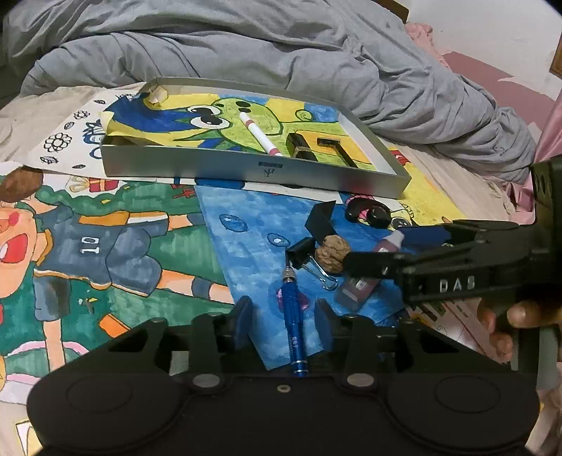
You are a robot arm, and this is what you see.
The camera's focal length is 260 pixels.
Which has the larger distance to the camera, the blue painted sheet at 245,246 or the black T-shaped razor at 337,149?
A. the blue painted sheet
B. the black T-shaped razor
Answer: B.
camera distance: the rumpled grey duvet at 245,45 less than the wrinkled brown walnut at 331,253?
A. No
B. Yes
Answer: A.
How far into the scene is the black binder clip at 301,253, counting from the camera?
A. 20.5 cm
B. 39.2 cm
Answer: A.
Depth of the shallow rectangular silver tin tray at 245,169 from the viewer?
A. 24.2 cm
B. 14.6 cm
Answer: A.
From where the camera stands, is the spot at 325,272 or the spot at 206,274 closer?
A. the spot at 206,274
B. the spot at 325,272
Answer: A.
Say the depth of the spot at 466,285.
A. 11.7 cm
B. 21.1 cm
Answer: A.
